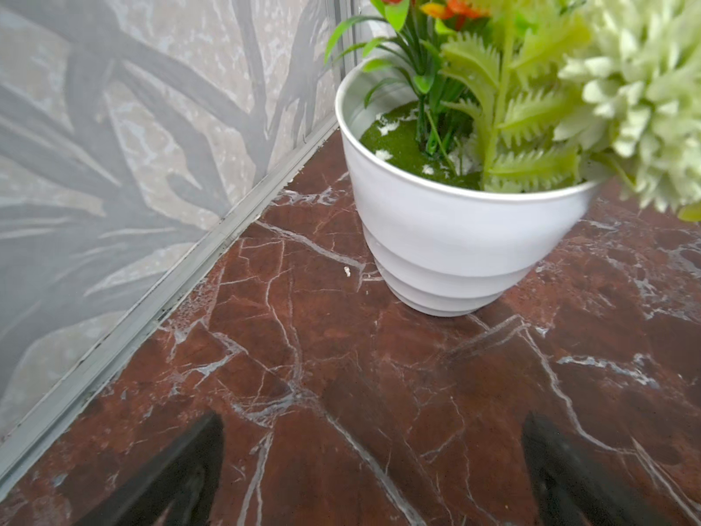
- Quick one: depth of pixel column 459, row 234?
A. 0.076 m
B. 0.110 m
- B
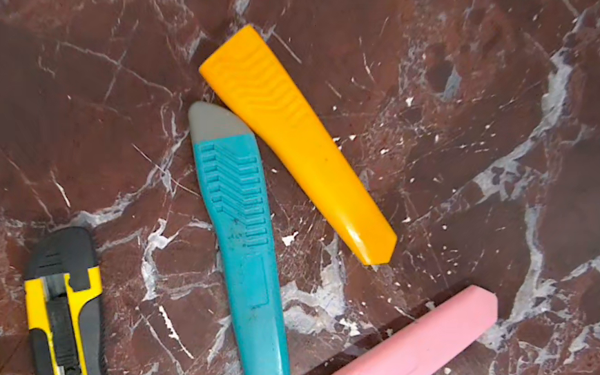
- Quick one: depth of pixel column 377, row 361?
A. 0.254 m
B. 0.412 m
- A
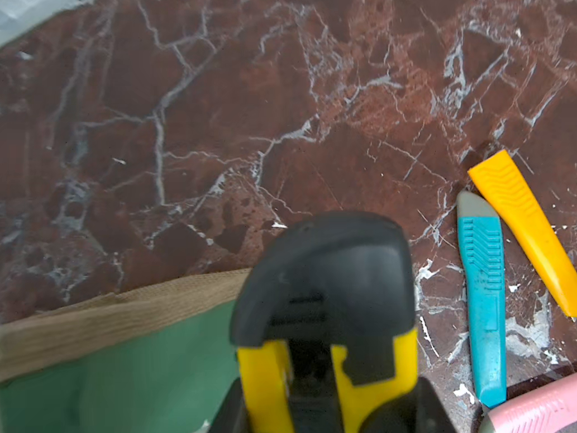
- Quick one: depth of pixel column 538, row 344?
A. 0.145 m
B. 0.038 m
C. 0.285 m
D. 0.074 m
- C
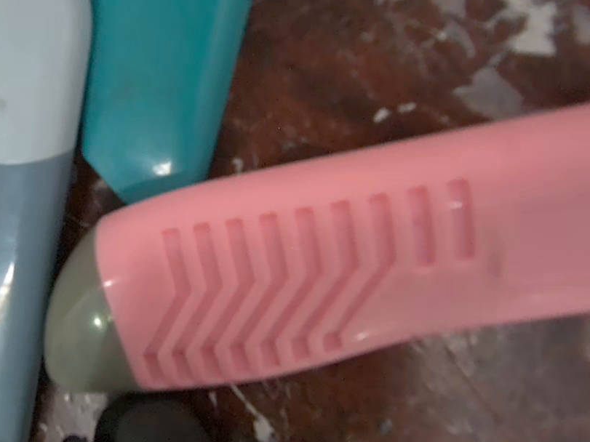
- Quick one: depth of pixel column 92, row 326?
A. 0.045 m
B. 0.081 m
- B
